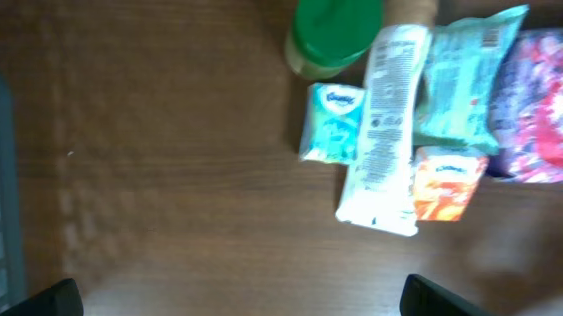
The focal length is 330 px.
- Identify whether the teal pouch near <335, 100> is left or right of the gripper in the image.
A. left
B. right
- B. right
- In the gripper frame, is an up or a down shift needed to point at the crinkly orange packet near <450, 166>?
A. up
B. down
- B. down
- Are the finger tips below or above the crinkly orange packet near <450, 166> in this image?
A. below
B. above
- A. below
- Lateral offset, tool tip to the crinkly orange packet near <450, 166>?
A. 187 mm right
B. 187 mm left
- A. 187 mm right
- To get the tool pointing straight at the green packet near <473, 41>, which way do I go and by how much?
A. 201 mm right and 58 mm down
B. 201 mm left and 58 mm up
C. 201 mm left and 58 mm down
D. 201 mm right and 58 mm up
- D. 201 mm right and 58 mm up
